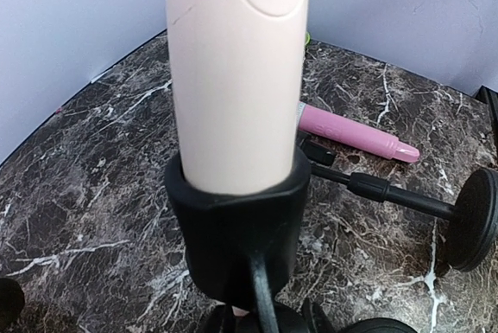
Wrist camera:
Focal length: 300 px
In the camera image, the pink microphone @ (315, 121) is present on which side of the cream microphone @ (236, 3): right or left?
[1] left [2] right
[2]
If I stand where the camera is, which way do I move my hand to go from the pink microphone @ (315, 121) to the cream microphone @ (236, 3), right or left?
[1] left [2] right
[1]
